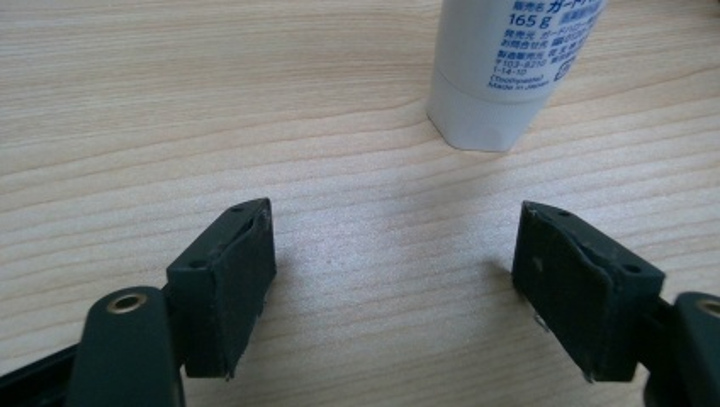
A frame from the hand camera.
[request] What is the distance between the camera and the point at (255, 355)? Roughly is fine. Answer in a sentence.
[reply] The estimated depth of the point at (255, 355) from the camera is 10 cm.
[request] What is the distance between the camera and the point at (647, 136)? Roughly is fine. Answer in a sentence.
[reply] The estimated depth of the point at (647, 136) from the camera is 13 cm.
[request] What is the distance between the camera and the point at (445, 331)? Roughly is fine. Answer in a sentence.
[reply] The estimated depth of the point at (445, 331) from the camera is 10 cm.
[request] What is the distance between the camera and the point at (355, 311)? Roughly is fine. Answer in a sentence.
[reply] The estimated depth of the point at (355, 311) from the camera is 10 cm.
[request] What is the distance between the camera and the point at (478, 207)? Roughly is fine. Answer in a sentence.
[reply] The estimated depth of the point at (478, 207) from the camera is 12 cm.
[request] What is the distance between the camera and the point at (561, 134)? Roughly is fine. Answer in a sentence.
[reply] The estimated depth of the point at (561, 134) from the camera is 13 cm.
